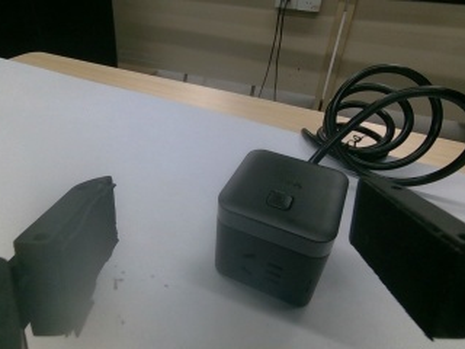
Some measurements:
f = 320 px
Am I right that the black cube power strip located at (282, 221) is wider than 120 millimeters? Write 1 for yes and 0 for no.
0
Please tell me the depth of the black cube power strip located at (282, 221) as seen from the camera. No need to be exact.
15 centimeters
